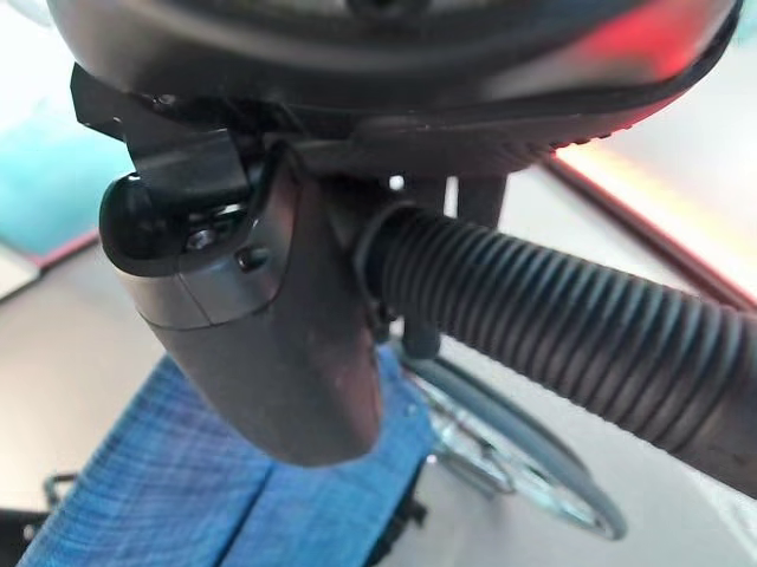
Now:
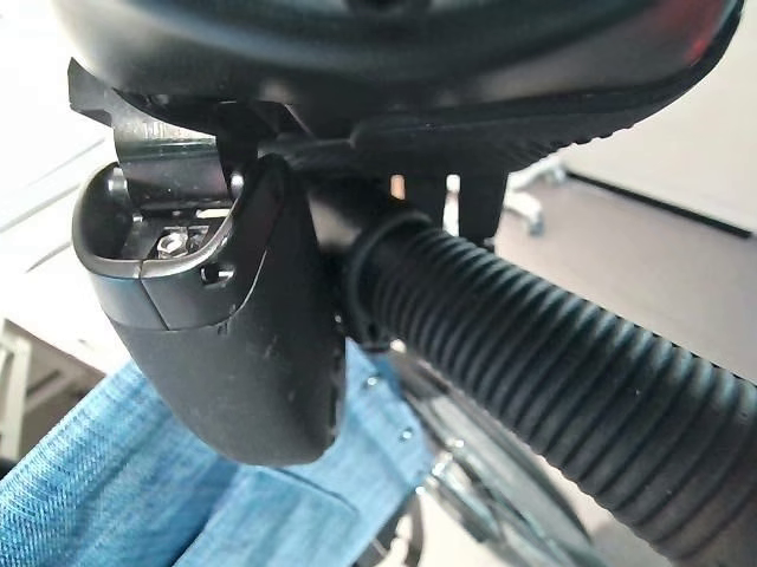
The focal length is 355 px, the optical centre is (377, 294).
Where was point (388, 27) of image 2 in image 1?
on the gripper
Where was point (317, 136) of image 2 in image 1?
on the gripper
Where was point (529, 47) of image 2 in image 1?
on the gripper
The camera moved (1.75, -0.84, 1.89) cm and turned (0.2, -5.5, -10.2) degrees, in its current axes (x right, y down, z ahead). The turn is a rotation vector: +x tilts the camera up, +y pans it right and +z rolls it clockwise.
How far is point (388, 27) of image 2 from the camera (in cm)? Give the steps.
In image 1: it moves with the camera, so can't triangulate
Estimated depth ≈ 3.9 cm
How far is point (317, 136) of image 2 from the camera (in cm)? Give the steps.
In image 1: it moves with the camera, so can't triangulate
Estimated depth ≈ 6.1 cm
